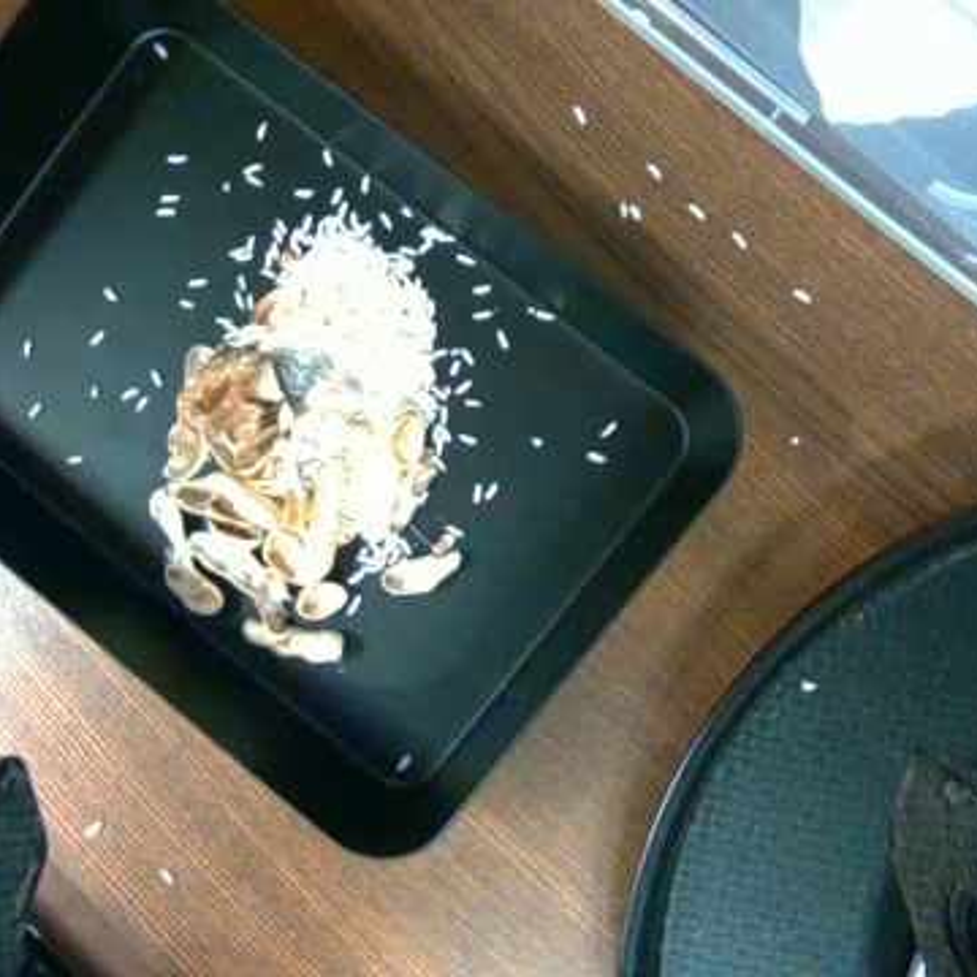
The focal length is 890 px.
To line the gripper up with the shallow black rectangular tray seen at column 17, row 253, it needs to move 17.0 centimetres to the left.
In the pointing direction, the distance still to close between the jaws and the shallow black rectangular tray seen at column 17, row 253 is 26.0 centimetres.
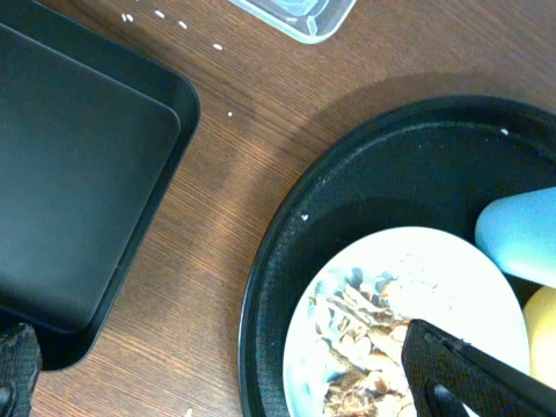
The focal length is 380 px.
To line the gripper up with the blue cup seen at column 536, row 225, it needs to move 19.7 centimetres to the right.
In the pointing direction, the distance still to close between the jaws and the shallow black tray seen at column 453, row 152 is 21.2 centimetres.
